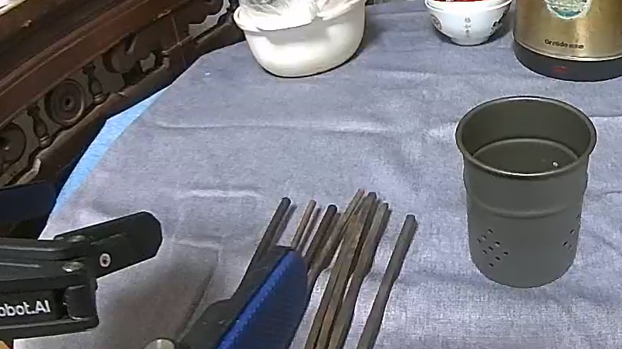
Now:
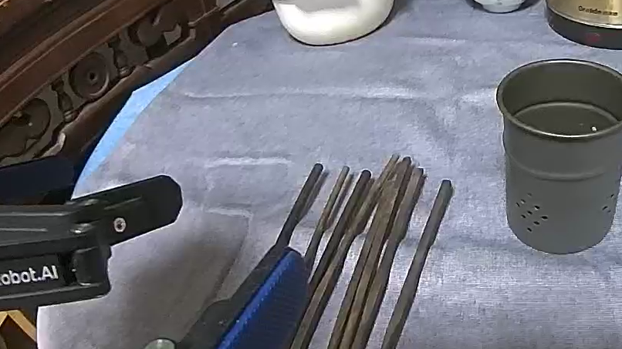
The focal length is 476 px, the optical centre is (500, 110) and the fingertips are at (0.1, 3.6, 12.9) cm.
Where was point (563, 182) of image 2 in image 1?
[522, 220]
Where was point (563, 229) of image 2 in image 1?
[524, 264]
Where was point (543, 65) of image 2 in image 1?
[503, 103]
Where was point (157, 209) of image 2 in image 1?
[140, 245]
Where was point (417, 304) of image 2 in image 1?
[382, 337]
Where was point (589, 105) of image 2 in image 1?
[550, 142]
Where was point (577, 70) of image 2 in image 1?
[537, 107]
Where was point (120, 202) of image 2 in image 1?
[104, 238]
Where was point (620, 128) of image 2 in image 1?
[579, 165]
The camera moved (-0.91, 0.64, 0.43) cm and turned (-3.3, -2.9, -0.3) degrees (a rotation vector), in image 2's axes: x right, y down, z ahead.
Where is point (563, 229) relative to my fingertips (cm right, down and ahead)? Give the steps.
Same point in image 1: (524, 264)
Lens distortion: small
With the camera's turn undone = (524, 264) rotated by (3.3, 2.9, 0.3) degrees = (547, 235)
Parallax in x = 547 − 563 = -16 px
Pixels from centre = 547 − 500 = 47 px
Depth = (focal length × move right − pixels from centre × move ahead) ÷ parallax = (476 × (-0.91) − 47 × 0.43) ÷ (-16) = (-433.16 − 20.21) ÷ (-16) = -453.37 ÷ (-16) = 28.3 cm
Right of the camera ≈ 3.9 cm
Down from the camera ≈ 7.3 cm
From the fingertips = (right, down, depth) − fingertips = (3.9, 7.3, 28.3) − (0.1, 3.6, 12.9) = (3.8, 3.7, 15.4) cm
Between the fingers? no
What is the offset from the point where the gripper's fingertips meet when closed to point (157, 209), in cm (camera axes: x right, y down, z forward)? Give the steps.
Same point in image 1: (140, 245)
Lens distortion: too large to triangulate
Depth ≈ 13.9 cm
Right of the camera ≈ -12.7 cm
Down from the camera ≈ 3.7 cm
From the fingertips = (right, down, depth) − fingertips = (-12.7, 3.7, 13.9) − (0.1, 3.6, 12.9) = (-12.8, 0.1, 1.0) cm
Between the fingers? no
